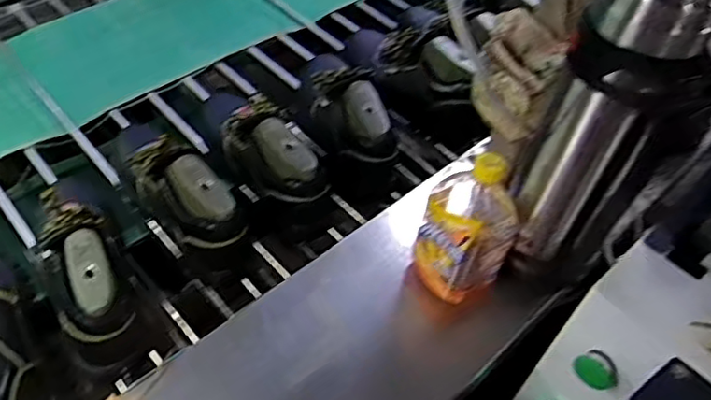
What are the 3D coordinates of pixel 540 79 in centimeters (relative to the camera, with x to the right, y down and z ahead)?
(21.6, -14.1, 74.2)

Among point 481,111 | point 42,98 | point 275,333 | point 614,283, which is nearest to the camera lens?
point 614,283

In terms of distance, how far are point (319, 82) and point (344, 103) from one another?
0.06 meters

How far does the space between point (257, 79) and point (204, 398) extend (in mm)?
596

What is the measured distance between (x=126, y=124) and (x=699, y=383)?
83.6 cm

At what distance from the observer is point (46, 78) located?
99.3 centimetres

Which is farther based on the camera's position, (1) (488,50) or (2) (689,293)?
(1) (488,50)

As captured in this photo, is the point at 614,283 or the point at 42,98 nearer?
the point at 614,283

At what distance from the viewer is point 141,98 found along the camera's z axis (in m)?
0.99

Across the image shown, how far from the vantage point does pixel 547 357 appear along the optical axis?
2.397ft

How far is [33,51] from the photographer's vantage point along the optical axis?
3.388ft

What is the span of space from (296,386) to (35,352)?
283mm

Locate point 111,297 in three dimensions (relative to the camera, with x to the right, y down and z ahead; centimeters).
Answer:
(-25.2, 10.1, 62.5)

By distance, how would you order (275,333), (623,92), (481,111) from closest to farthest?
1. (623,92)
2. (275,333)
3. (481,111)

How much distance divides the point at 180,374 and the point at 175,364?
1.3 centimetres

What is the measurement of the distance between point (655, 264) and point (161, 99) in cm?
75.6

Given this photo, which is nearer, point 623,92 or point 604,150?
point 623,92

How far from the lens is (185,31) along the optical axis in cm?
113.1

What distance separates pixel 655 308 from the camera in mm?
644

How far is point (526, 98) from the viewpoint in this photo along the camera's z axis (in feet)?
2.43

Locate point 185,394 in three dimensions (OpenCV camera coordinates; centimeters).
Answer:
(-18.0, 20.6, 64.4)

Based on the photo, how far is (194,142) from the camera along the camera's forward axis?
3.135 ft

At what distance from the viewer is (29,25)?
110.1cm
